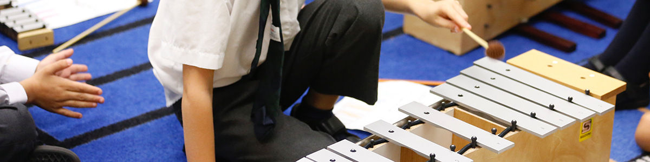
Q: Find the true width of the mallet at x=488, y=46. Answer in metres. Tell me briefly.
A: Something like 0.03 meters.
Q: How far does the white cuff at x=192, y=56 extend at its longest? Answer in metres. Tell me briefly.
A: 0.12 meters or so.
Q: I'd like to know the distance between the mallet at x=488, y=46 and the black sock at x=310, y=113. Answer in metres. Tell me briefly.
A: Just about 0.45 meters.
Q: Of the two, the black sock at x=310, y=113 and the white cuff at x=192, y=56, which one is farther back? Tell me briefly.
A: The more distant is the black sock.
